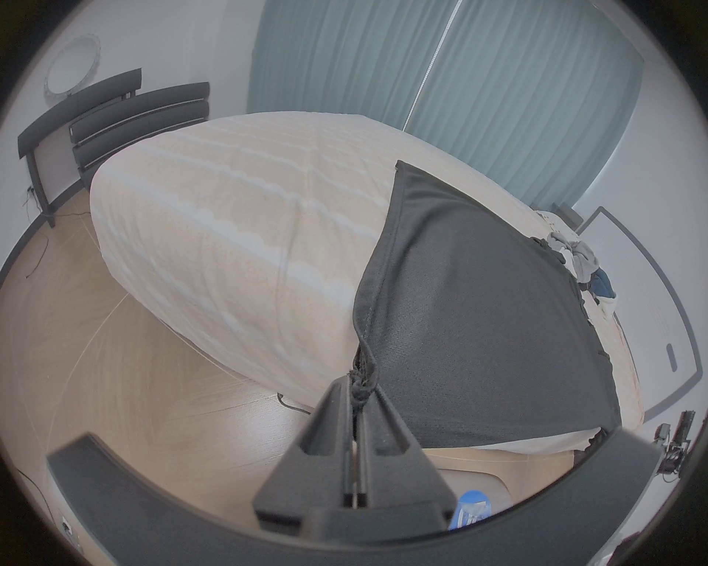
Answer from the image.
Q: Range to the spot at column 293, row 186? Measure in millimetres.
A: 197
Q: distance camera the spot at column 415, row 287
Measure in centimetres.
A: 16
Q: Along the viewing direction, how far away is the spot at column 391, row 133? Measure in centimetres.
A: 76
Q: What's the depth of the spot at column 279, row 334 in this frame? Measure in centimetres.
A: 14
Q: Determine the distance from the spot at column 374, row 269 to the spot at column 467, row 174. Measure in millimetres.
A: 849
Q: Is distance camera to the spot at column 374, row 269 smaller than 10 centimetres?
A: No
